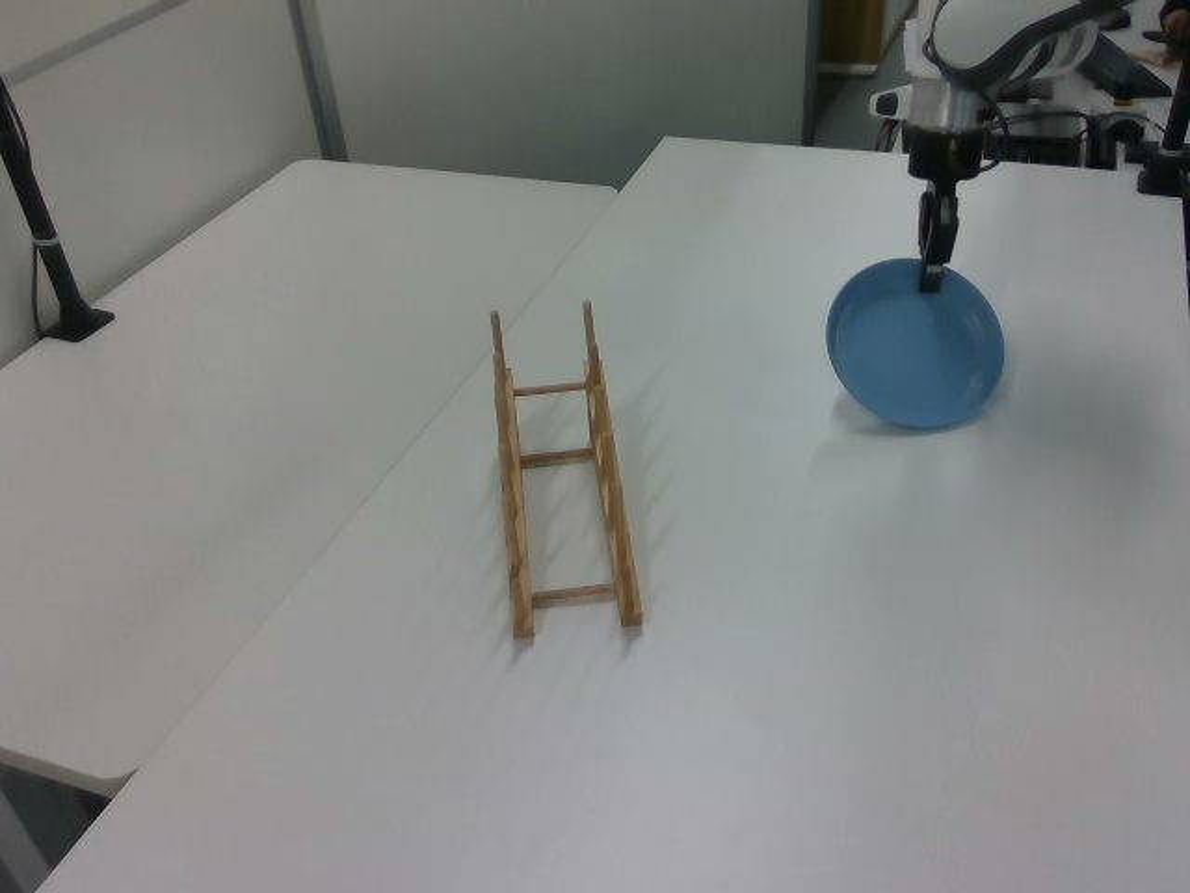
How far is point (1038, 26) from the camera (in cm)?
99.0
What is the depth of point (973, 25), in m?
1.018
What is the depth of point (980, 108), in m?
1.163
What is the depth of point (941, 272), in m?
1.262
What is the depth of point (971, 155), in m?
1.188
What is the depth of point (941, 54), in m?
1.054
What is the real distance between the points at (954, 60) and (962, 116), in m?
0.129
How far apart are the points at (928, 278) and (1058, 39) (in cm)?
28.9
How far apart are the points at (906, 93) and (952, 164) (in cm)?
9.0
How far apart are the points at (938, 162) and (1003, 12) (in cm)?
20.8
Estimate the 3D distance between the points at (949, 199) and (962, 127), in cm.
7.4
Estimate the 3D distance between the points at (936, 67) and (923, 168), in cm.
10.3
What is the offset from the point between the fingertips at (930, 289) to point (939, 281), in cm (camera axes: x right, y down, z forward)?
0.4, -0.5, -2.3
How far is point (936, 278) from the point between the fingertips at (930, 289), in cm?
2.5
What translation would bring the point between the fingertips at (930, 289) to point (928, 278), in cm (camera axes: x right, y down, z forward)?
-0.9, -0.9, -2.2
